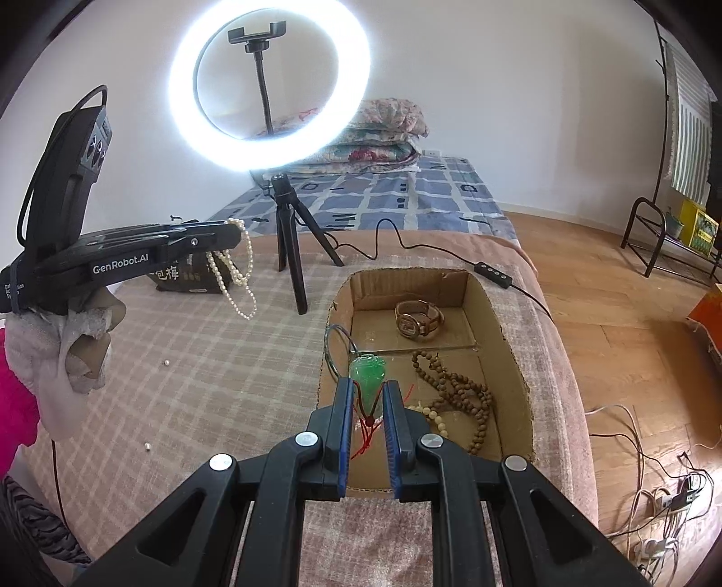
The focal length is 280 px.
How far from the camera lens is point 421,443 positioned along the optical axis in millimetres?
72

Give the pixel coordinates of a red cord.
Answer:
[368,434]

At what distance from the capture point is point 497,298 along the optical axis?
15.20 inches

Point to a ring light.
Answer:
(271, 81)

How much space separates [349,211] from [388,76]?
1.049m

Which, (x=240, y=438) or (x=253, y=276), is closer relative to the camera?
(x=240, y=438)

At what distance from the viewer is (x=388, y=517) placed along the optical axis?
191mm

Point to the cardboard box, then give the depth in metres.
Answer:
(481, 346), 0.301 metres

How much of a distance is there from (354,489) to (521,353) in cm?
25.8

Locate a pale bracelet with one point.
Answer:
(436, 418)

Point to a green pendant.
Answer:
[368,377]

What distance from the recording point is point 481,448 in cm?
21.8

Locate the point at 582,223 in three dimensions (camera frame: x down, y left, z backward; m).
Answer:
(-0.589, -1.436, -1.322)

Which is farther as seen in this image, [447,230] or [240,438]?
[447,230]

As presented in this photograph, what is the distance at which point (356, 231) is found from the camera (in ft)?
1.909

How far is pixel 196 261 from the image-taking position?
0.423m

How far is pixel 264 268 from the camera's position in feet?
1.667

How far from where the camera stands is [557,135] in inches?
40.94

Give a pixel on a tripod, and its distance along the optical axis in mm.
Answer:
(293, 253), 387 mm

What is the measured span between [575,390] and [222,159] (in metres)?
0.557

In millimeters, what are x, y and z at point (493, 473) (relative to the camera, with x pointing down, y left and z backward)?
(43, -35, -60)

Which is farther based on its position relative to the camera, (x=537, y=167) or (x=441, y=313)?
(x=537, y=167)

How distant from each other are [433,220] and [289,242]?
0.399 m
